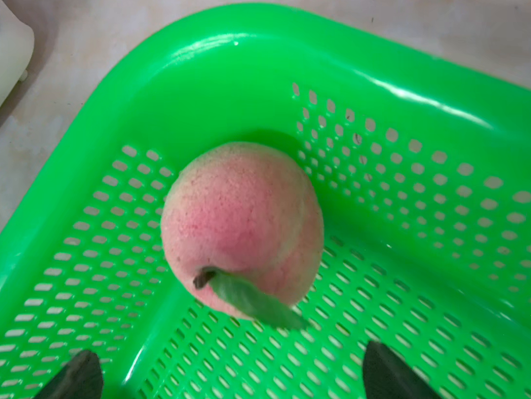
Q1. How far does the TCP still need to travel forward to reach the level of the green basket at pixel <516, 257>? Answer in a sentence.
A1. The approach depth from the fingertips to the green basket at pixel <516, 257> is about 2.6 centimeters.

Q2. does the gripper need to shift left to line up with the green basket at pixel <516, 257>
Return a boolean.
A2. False

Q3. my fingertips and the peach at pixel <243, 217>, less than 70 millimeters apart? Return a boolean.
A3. True

